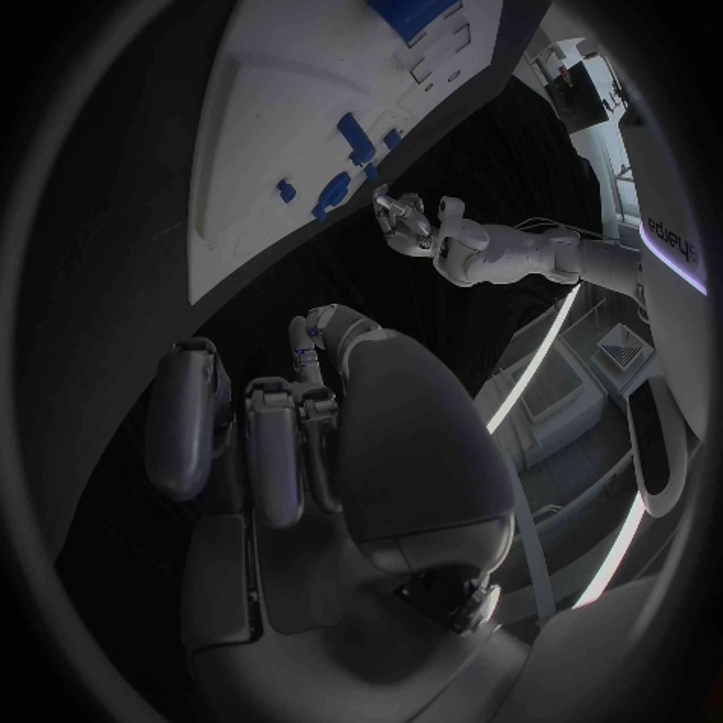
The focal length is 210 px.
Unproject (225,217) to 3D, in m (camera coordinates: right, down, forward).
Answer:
(-0.096, -0.082, 0.113)

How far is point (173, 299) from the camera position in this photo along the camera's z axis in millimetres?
149

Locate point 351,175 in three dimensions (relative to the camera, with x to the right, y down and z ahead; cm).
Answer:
(-1.5, -25.5, 29.6)

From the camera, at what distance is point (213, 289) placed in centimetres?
22.2

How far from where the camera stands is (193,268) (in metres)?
0.140

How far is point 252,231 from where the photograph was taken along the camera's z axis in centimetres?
19.2

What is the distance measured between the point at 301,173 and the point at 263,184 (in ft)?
0.177

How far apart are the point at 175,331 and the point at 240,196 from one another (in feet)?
0.594

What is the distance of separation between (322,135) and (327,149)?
29 mm

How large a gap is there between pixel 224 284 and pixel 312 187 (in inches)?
6.34

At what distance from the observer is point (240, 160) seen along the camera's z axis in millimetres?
84

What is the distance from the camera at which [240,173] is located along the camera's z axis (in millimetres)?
93

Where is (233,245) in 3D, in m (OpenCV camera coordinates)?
(-0.134, -0.098, 0.177)

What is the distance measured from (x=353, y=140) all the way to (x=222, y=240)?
0.452 ft

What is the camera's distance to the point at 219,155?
68mm

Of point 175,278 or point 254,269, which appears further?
point 254,269

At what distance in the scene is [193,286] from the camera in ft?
0.523

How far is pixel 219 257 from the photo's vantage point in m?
0.169

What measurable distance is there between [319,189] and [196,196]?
0.637 feet

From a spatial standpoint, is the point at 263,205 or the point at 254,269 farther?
the point at 254,269
